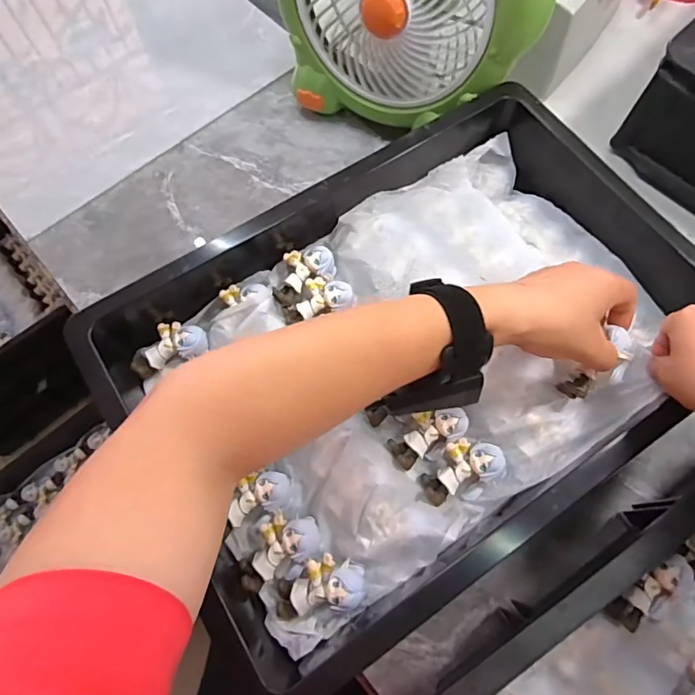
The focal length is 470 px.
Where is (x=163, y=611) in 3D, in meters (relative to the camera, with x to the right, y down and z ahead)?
(-0.072, 0.104, 0.184)

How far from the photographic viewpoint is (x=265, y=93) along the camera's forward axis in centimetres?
54.8

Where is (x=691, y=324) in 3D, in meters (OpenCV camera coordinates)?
(0.226, -0.015, 0.308)

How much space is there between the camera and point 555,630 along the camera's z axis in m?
0.280

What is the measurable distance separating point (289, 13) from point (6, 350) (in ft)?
3.247

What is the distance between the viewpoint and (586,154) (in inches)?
16.21

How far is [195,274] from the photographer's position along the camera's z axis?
0.402m

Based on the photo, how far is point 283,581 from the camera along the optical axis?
34.0 cm

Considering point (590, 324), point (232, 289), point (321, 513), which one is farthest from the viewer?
point (232, 289)

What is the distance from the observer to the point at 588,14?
54.6 centimetres

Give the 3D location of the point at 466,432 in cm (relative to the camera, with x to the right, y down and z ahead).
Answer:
(9.3, 6.7, 36.5)

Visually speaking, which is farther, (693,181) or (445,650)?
(693,181)

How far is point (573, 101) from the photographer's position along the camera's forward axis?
537 millimetres

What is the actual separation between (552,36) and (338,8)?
8.67 inches

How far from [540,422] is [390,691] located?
8.96 inches

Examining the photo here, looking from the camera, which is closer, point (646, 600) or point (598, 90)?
point (646, 600)

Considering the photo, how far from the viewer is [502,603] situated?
36.4cm

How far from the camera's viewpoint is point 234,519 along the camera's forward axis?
1.130ft

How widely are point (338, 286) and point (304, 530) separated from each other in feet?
0.635

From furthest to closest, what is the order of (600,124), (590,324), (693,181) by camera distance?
1. (600,124)
2. (693,181)
3. (590,324)

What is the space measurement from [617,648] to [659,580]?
5.7 cm

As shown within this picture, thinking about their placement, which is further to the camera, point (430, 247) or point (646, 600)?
point (430, 247)

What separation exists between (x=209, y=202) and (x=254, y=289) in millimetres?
167
